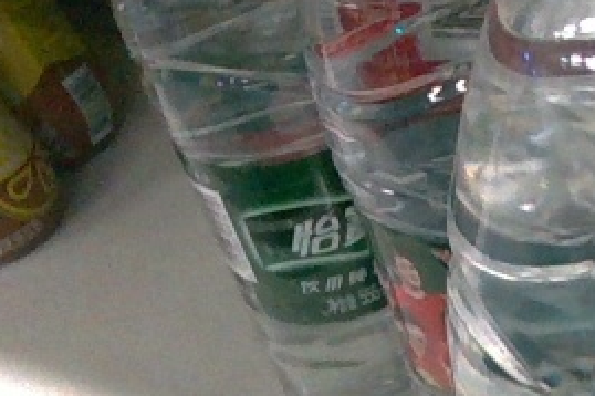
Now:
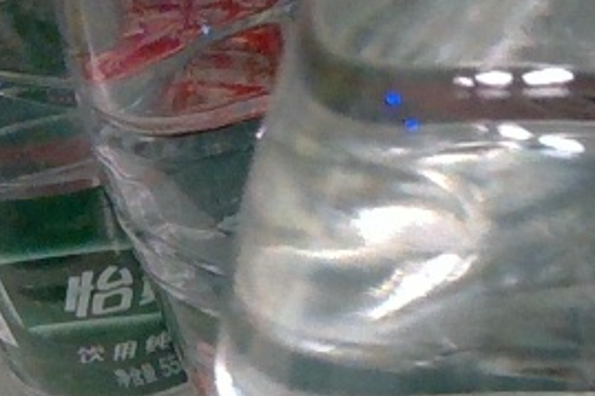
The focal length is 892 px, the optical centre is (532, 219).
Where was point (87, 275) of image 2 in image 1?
[307, 223]
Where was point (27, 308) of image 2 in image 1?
[265, 251]
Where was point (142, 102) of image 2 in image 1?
[357, 80]
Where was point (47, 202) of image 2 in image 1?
[280, 167]
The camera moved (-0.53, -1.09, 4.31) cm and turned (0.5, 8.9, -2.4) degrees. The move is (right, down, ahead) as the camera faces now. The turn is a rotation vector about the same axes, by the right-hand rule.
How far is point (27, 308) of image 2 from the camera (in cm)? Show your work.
In image 1: (265, 251)
Lens distortion: small
Without the rotation = (265, 251) rotated by (-0.5, -8.9, 2.4) degrees = (104, 246)
Disparity in x = 104 - 27 = 77 px
Pixels from centre = 104 - 532 = -428 px
Depth = (focal length · move right - pixels from centre · move ahead) / disparity = (892 · (-0.53) - (-428) · 4.31) / 77 = (-472.76 - (-1844.68)) / 77 = 1371.92 / 77 = 17.8 cm
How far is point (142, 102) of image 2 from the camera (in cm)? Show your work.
In image 1: (357, 80)
Lens distortion: small
Without the rotation = (357, 80) rotated by (-0.5, -8.9, 2.4) degrees = (214, 72)
Disparity in x = 214 - 142 = 72 px
Pixels from centre = 214 - 532 = -318 px
Depth = (focal length · move right - pixels from centre · move ahead) / disparity = (892 · (-0.53) - (-318) · 4.31) / 72 = (-472.76 - (-1370.58)) / 72 = 897.82 / 72 = 12.5 cm
